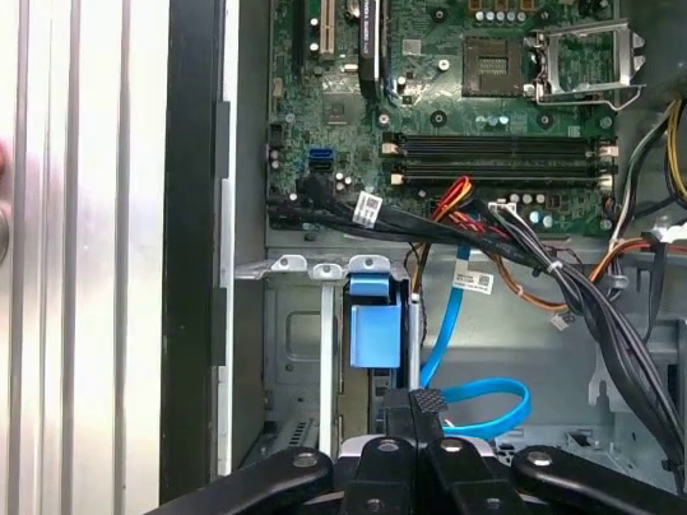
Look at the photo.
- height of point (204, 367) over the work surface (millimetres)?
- 175 mm
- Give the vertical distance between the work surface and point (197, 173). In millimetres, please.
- 175 mm
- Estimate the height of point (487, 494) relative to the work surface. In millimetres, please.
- 282 mm
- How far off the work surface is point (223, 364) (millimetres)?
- 169 mm
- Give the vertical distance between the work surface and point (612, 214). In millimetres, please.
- 21 mm
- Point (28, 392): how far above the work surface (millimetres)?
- 0 mm
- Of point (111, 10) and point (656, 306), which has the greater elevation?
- point (656, 306)
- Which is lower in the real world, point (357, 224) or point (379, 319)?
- point (357, 224)
